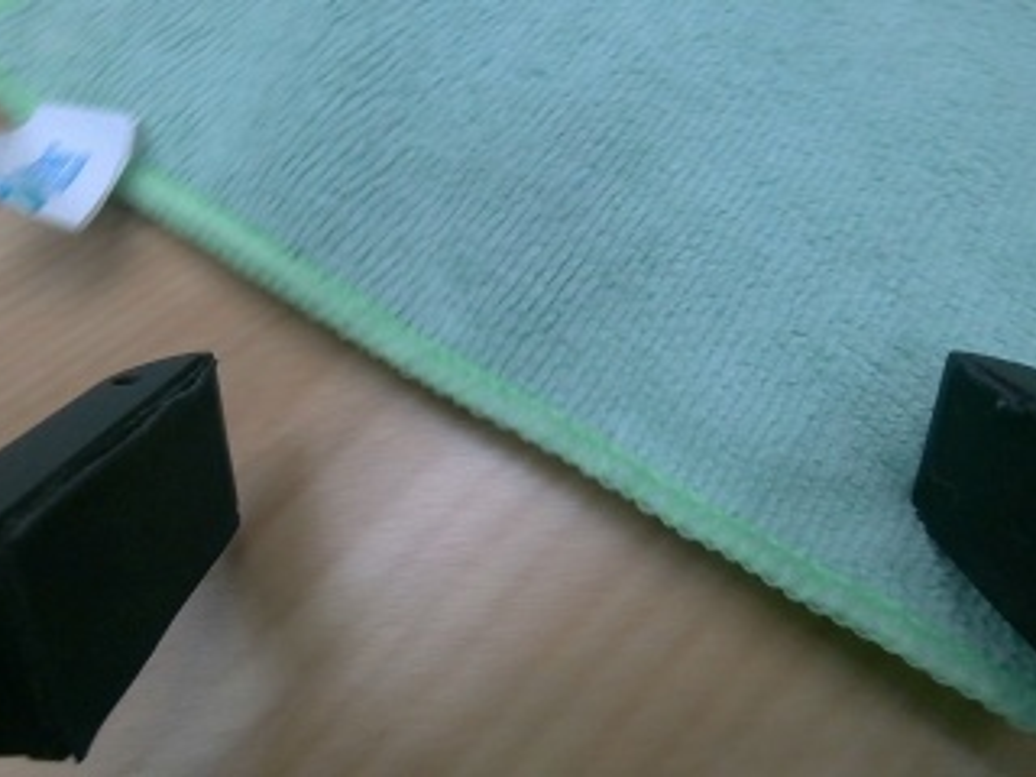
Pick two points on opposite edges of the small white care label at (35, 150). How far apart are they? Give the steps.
Physical size: about 1.8 cm
Endpoints: (13, 206), (54, 104)
Apparent size = sqrt((54 - 13)^2 + (206 - 104)^2) = 110 px
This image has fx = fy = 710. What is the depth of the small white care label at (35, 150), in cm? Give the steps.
Distance = focal length * physical size / apparent size = 710 * 1.8 / 110 = 11.6 cm
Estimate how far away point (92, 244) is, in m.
0.119
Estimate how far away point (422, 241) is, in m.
0.100
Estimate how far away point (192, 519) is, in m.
0.077
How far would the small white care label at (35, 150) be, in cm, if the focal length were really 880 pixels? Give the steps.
Distance = focal length * physical size / apparent size = 880 * 1.8 / 110 = 14.4 cm
